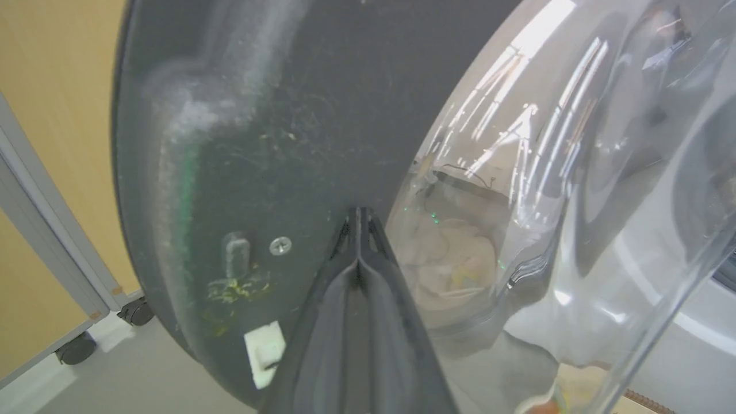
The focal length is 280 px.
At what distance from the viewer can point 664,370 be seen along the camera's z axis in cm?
41.0

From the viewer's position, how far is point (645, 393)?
44.3 cm
